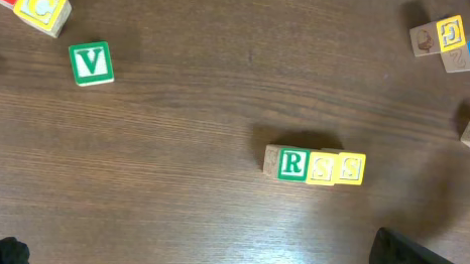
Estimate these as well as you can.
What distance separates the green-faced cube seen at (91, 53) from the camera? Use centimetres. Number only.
25.7
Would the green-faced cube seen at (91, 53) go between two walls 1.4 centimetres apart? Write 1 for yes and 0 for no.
0
